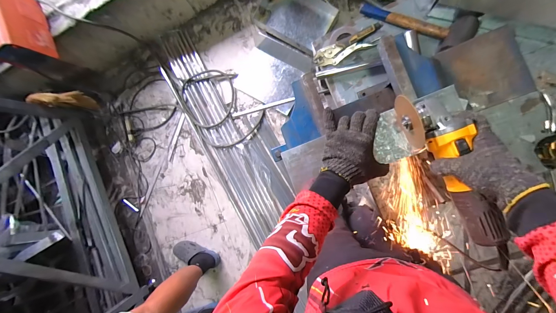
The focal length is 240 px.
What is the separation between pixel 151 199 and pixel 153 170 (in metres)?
0.189

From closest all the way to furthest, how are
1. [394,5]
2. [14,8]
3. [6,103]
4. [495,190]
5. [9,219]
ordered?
[495,190] < [394,5] < [14,8] < [6,103] < [9,219]

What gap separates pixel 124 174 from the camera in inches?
60.77

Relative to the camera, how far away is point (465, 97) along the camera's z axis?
51.3 centimetres

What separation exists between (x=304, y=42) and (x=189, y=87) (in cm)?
70.6

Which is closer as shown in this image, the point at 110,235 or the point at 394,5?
the point at 394,5

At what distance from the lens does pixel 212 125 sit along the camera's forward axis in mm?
1378

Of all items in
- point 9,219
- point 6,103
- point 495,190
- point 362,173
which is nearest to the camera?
point 495,190

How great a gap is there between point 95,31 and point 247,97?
833 mm

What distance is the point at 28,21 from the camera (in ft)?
3.445

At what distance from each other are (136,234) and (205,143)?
77.0 cm

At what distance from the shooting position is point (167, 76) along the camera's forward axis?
1.421 metres

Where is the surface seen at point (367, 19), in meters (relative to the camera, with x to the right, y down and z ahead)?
(0.271, -0.415, 0.718)

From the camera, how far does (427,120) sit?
1.342 feet

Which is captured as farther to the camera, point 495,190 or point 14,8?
point 14,8

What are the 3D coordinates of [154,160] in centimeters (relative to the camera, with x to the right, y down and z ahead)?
(-78.1, 2.7, 149.7)

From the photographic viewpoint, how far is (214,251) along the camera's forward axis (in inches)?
56.69

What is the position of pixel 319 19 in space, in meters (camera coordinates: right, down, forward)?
(0.206, -0.674, 1.166)

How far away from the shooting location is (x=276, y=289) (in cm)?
29.7

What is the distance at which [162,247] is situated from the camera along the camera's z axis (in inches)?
59.19

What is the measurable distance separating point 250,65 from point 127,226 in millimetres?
1320

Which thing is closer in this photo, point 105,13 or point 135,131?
point 105,13

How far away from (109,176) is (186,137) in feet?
1.901
